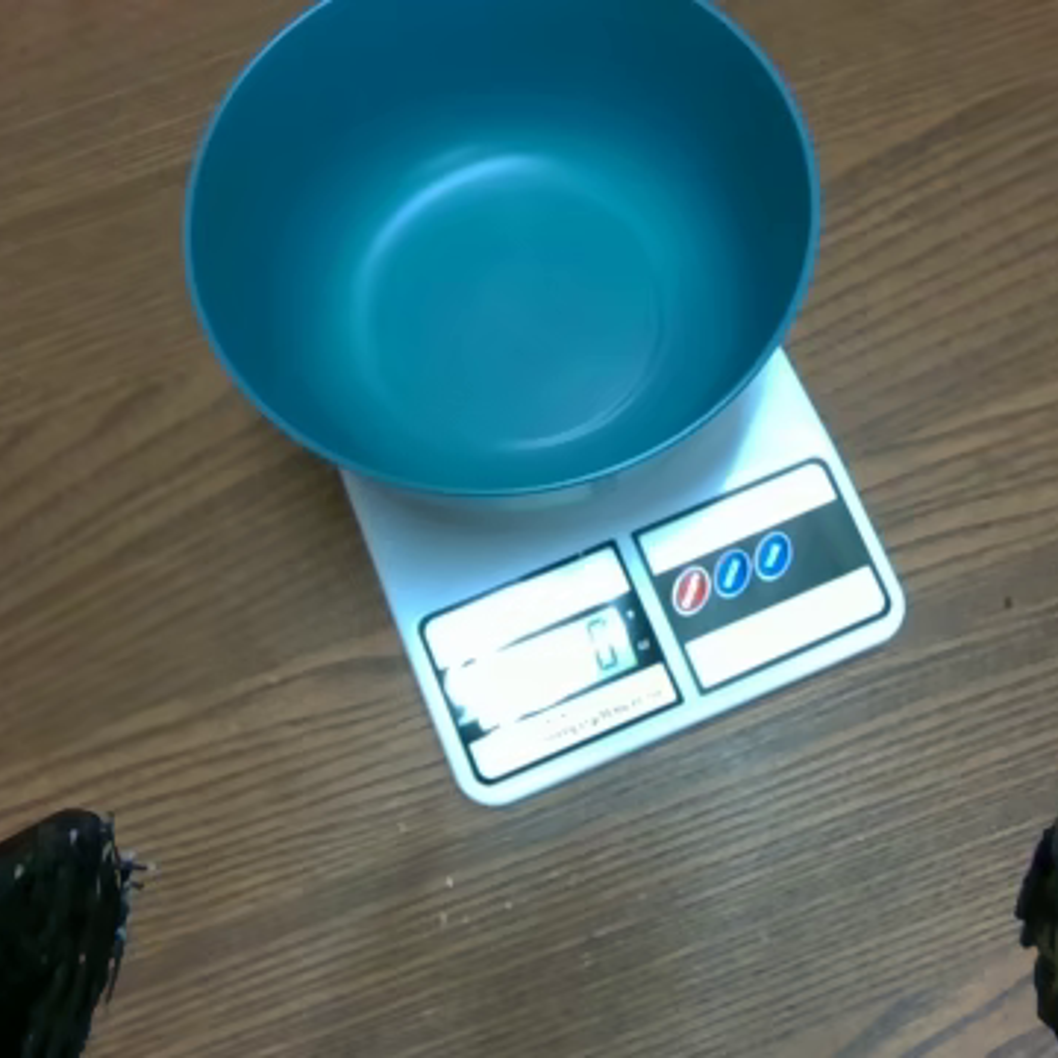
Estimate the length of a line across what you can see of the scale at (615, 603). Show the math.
True span ≈ 14.9 cm
Edges: (407, 647), (847, 481)
Span in the image = √((847 - 407)² + (647 - 481)²) = 470 px
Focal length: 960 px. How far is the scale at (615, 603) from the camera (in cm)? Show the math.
Depth = focal length × true span / span in the image = 960 × 14.9 / 470 = 30.4 cm
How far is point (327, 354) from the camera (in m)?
0.29
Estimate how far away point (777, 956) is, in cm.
28.7
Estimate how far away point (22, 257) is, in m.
0.37
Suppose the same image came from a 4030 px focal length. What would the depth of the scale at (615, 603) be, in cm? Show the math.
Depth = focal length × true span / span in the image = 4030 × 14.9 / 470 = 127.8 cm
